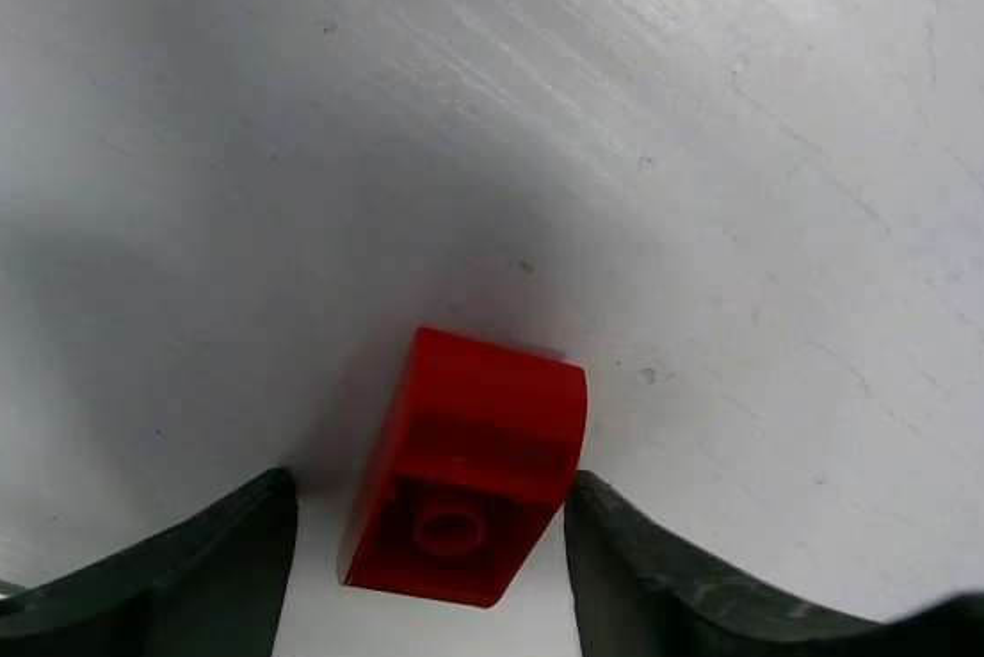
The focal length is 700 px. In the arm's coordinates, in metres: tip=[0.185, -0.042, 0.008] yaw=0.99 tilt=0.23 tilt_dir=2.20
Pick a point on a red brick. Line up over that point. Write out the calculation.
Red brick: pixel (475, 444)
Going straight down, the gripper lands at: (427, 483)
Gap right in the image ~ 0.008 m
Gap up in the image ~ 0.028 m
Image right, in the arm's axes = (cos(yaw), sin(yaw)) = (cos(0.99), sin(0.99)) = (0.549, 0.836)
Image up, in the arm's axes = (-sin(yaw), cos(yaw)) = (-0.836, 0.549)
Move = gap right * image right + gap up * image up = 0.008 * (0.549, 0.836) + 0.028 * (-0.836, 0.549) = (-0.019, 0.022) m
Target = tip + move = (0.185, -0.042) + (-0.019, 0.022) = (0.166, -0.020) m
Length of the move = sqrt((-0.019)**2 + 0.022**2) = 0.029 m
Lined up to begin with (within 0.02 m)? 0.029 >= 0.02, so no
